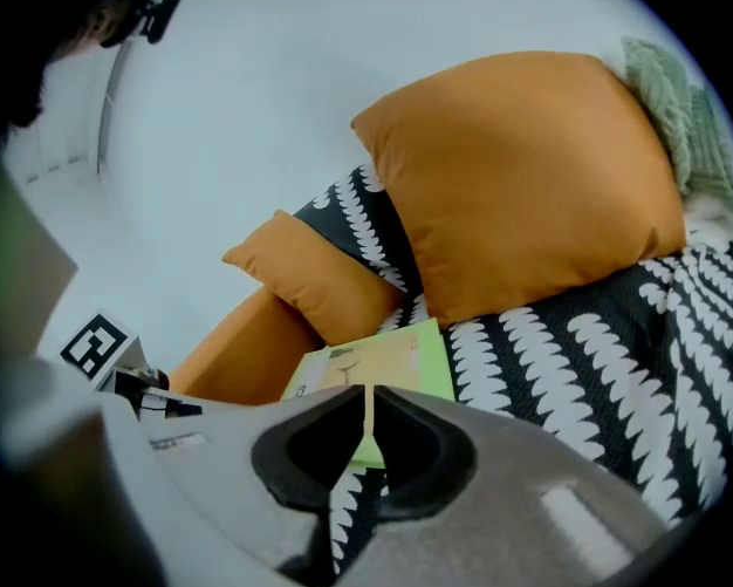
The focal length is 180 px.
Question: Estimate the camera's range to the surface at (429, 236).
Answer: 19.8 cm.

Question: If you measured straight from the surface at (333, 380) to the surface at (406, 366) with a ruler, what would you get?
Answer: 10.3 cm.

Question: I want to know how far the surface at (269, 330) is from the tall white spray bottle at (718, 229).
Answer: No tall white spray bottle in view, so I can't say.

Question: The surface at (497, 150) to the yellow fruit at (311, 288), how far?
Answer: I can't answer that: there isn't a yellow fruit in the photo.

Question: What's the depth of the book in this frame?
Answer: 20.9 cm.

